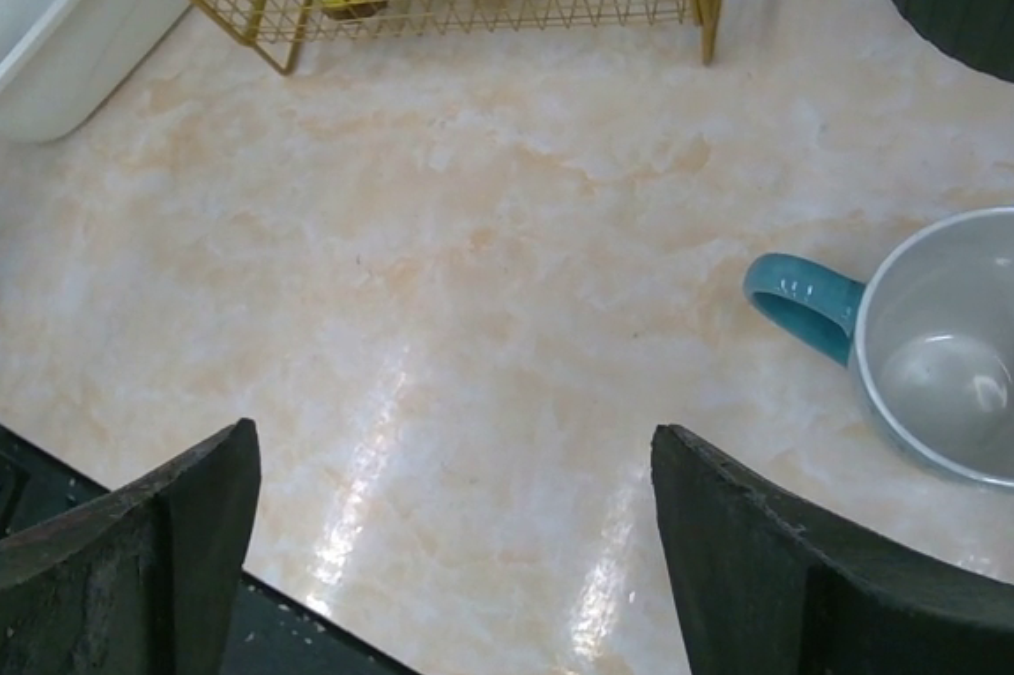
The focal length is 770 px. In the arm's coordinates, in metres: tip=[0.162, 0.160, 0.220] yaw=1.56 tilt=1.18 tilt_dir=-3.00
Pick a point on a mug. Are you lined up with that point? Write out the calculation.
Mug: pixel (1011, 337)
Going straight down, the gripper lands at: (635, 503)
Error right in the image ≈ 0.149 m
Error up in the image ≈ 0.056 m
Image right, in the arm's axes = (cos(yaw), sin(yaw)) = (cos(1.56), sin(1.56)) = (0.011, 1.000)
Image up, in the arm's axes = (-sin(yaw), cos(yaw)) = (-1.000, 0.011)
Move = error right * image right + error up * image up = 0.149 * (0.011, 1.000) + 0.056 * (-1.000, 0.011) = (-0.054, 0.150) m
New position = tip + move = (0.162, 0.160) + (-0.054, 0.150) = (0.108, 0.310) m
Distance to move = sqrt((-0.054)^2 + 0.150^2) = 0.159 m
Lined up (within 0.02 m)? 0.159 >= 0.02, so no
